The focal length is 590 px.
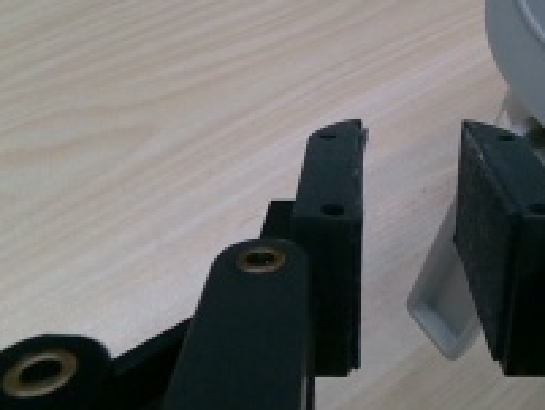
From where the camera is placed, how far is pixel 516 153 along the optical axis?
0.322 feet

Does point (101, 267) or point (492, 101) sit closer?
point (101, 267)

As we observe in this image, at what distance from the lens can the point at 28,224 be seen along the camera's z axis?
8.70 inches

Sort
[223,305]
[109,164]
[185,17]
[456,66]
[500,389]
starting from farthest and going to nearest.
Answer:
[185,17]
[456,66]
[109,164]
[500,389]
[223,305]

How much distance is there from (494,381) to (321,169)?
0.402ft

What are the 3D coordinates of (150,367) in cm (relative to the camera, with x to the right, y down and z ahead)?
(-1.4, 1.9, 7.5)

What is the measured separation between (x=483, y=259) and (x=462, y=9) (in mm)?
236

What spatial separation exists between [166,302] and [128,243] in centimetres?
2.7

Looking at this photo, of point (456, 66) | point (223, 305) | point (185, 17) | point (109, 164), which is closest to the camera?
point (223, 305)

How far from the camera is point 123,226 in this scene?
220mm

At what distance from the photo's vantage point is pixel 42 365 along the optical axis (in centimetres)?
6.8

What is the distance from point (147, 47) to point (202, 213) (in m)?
0.095

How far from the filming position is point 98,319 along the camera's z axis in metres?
0.200

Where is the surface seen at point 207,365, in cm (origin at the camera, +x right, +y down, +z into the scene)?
(-0.6, 1.6, 6.3)

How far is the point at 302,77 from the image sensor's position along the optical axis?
0.858 feet

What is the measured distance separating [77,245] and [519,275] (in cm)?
17.0

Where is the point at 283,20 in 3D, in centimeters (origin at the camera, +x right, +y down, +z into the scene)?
(0.6, -9.0, 28.5)

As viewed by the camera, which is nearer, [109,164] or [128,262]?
[128,262]

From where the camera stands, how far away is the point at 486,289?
0.294 ft

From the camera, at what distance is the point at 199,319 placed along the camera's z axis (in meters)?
0.070

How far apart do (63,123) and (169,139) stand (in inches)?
1.67

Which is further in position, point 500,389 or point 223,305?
point 500,389

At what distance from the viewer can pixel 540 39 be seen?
120 mm
